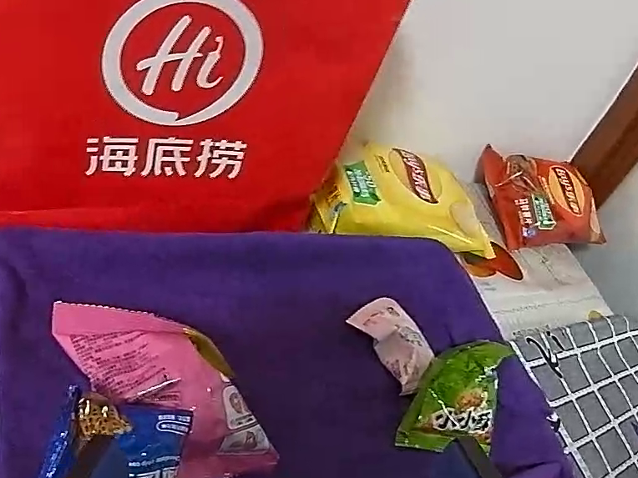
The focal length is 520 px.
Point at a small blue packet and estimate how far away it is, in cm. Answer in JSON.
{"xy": [148, 469], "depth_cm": 20.3}
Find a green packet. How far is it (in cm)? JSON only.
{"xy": [453, 398], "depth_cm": 30.5}
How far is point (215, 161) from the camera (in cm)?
30.0
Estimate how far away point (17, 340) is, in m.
0.25
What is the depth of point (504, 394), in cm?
33.1
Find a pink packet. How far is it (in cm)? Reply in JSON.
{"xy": [160, 381], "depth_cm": 22.6}
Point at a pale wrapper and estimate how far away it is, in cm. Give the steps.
Position in the image: (390, 339)
Opposite edges: (377, 357), (418, 327)
Apparent size = √((418 − 377)² + (357 − 327)²) = 51 px
True size ≈ 3.6 cm
Depth = focal length × true size ÷ apparent size = 520 × 3.6 ÷ 51 = 36.7 cm
